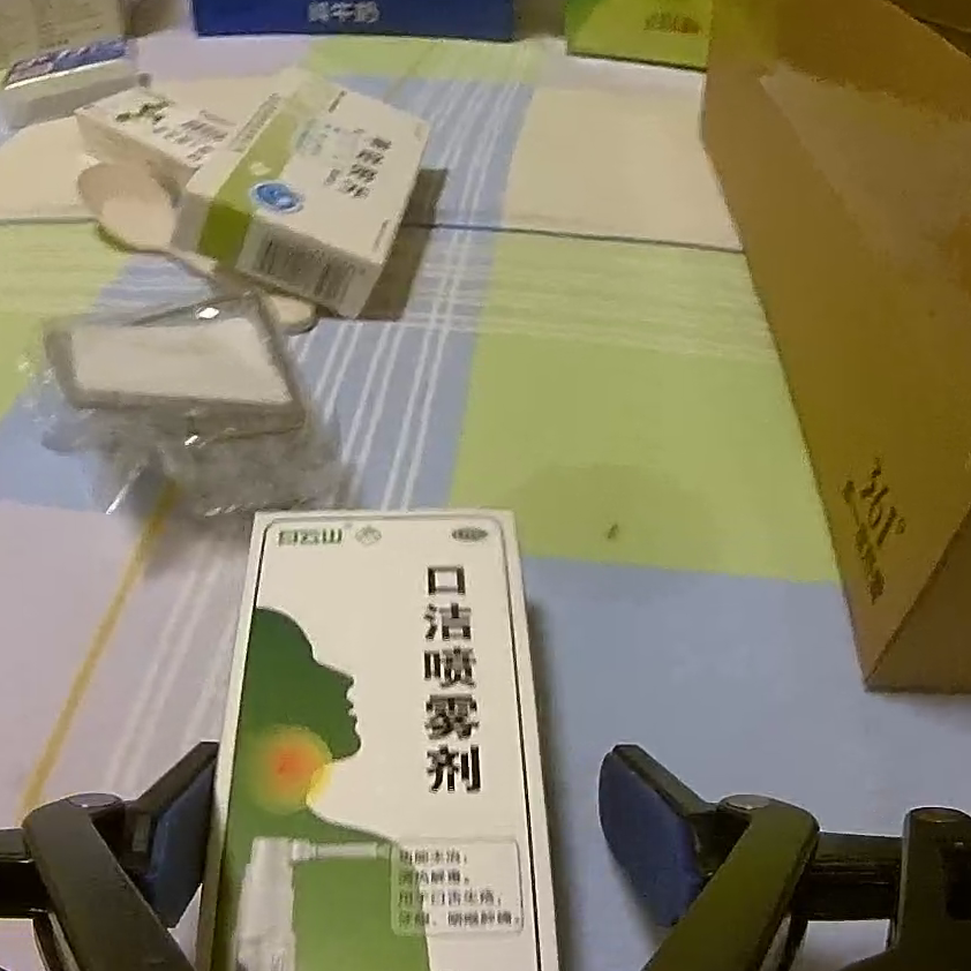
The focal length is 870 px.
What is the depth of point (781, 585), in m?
0.21
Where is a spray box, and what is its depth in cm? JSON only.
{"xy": [377, 857], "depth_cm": 11.5}
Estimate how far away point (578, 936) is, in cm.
15.2
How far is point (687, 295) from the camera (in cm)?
30.0
